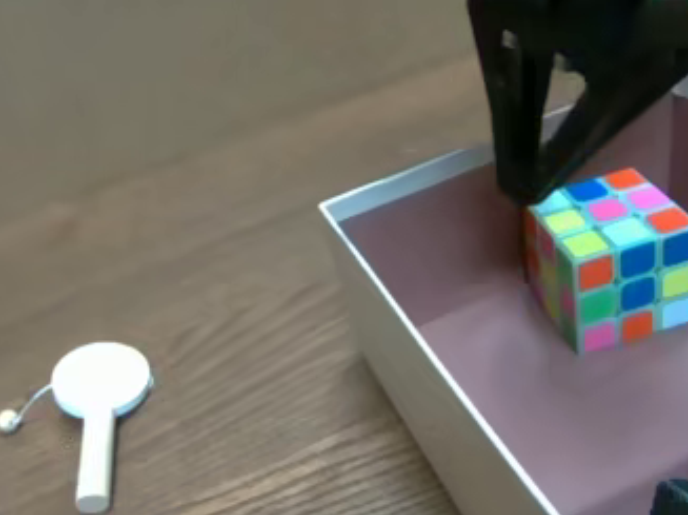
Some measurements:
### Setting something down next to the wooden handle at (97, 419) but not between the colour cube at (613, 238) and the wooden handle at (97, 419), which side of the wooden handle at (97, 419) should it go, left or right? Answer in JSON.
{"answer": "left"}

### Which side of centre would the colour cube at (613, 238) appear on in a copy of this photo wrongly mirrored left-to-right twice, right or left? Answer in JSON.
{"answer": "right"}

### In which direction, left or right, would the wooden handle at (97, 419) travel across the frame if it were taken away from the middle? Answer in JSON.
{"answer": "left"}

